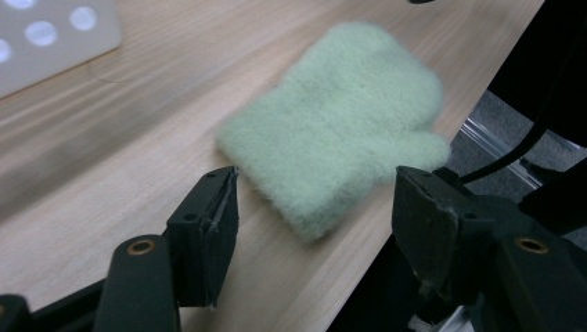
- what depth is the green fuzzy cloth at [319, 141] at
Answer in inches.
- Estimated at 5.4 in.
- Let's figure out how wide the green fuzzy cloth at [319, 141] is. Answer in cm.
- Best guess: 7.2 cm.
